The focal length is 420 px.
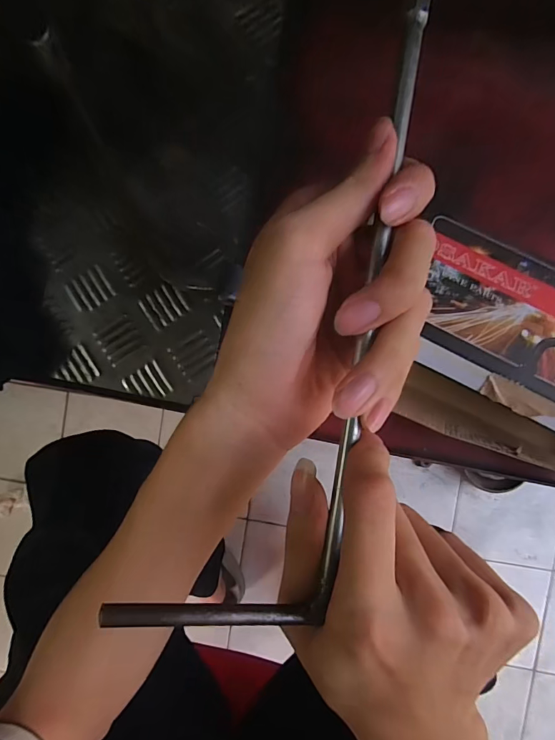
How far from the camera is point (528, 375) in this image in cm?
27.7

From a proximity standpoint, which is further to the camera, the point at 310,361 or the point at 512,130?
the point at 512,130

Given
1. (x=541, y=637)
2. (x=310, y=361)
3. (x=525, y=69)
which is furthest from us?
(x=541, y=637)

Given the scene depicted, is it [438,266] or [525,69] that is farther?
[525,69]

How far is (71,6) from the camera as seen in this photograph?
0.400 metres

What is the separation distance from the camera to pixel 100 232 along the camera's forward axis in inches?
15.68

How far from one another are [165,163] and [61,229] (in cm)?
10.8

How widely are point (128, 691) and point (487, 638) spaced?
240 mm

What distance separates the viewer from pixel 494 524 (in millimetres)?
786

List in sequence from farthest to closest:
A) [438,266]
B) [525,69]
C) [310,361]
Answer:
[525,69], [438,266], [310,361]

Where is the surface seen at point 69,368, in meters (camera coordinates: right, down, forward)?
(-0.184, 0.006, 0.383)

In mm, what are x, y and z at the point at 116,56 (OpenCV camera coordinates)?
(-134, -251, 403)

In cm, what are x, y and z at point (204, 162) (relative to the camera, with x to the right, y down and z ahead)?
(-6.2, -16.8, 39.8)

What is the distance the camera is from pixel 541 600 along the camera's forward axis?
2.500 feet

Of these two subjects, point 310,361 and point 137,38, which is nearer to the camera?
point 310,361

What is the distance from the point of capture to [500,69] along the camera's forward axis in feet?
1.263

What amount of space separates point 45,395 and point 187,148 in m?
0.661

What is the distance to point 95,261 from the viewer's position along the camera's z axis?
15.57 inches

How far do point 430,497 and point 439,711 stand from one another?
719 mm

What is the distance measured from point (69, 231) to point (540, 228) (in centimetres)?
40.3

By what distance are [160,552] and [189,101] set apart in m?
0.376

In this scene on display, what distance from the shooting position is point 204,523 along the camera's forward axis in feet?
0.668

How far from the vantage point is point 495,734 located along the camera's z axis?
73.8 cm
